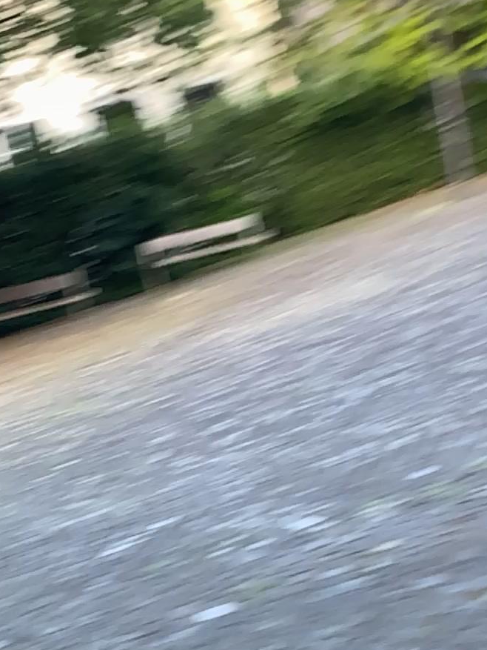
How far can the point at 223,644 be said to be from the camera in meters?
3.53

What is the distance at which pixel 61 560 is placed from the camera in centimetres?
489

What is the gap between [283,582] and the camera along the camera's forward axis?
389 centimetres

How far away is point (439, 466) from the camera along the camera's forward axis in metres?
4.64

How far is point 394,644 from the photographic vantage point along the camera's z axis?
3.18m
